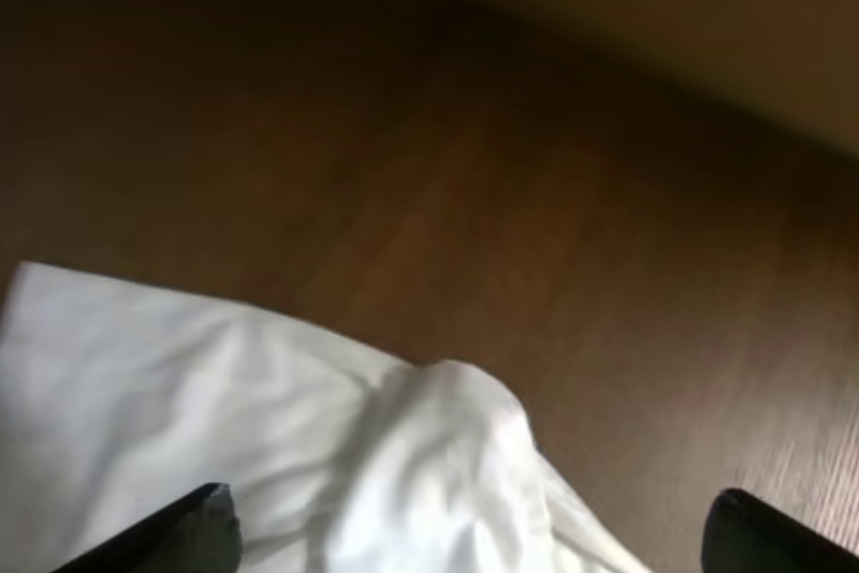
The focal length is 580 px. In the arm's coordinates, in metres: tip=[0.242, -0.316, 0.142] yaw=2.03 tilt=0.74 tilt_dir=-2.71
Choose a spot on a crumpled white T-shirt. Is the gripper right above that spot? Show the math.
Crumpled white T-shirt: pixel (263, 414)
Spot straight below the gripper: (461, 500)
Error right in the image ≈ -0.086 m
Error up in the image ≈ 0.034 m
Image right, in the arm's axes = (cos(yaw), sin(yaw)) = (cos(2.03), sin(2.03)) = (-0.443, 0.896)
Image up, in the arm's axes = (-sin(yaw), cos(yaw)) = (-0.896, -0.443)
Move = error right × image right + error up × image up = -0.086 × (-0.443, 0.896) + 0.034 × (-0.896, -0.443) = (0.008, -0.092) m
Target = tip + move = (0.242, -0.316) + (0.008, -0.092) = (0.250, -0.408) m
Length of the move = √(0.008² + (-0.092)²) = 0.092 m
Lined up (within 0.02 m)? 0.092 ≥ 0.02, so no
